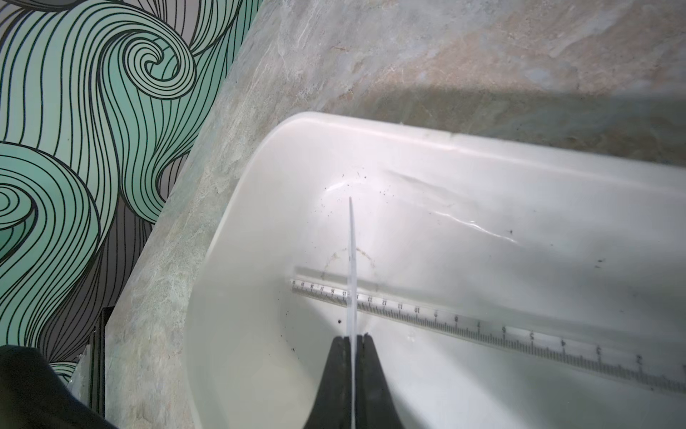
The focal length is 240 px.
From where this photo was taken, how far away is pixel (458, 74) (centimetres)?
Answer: Maybe 15.3 cm.
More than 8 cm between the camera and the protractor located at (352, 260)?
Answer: yes
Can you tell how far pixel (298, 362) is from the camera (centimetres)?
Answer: The camera is 16.7 cm from pixel (298, 362).
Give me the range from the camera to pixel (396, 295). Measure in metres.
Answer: The camera is 0.136 m from pixel (396, 295).
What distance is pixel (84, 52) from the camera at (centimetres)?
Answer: I'd say 35.7 cm.
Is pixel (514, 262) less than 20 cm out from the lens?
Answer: yes
